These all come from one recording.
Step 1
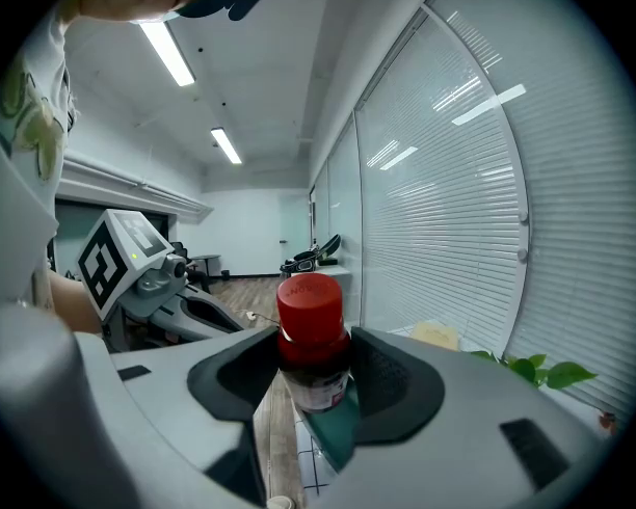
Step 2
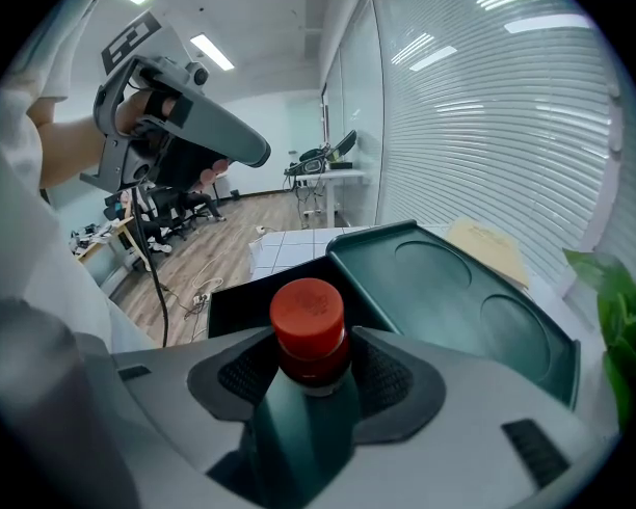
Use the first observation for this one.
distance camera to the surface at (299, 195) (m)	4.3
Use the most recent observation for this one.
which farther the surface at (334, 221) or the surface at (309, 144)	surface at (309, 144)
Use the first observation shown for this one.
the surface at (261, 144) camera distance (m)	3.2
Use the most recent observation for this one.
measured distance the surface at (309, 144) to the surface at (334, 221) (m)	2.4
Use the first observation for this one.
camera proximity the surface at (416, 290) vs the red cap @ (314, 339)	red cap @ (314, 339)
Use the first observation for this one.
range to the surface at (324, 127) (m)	2.2
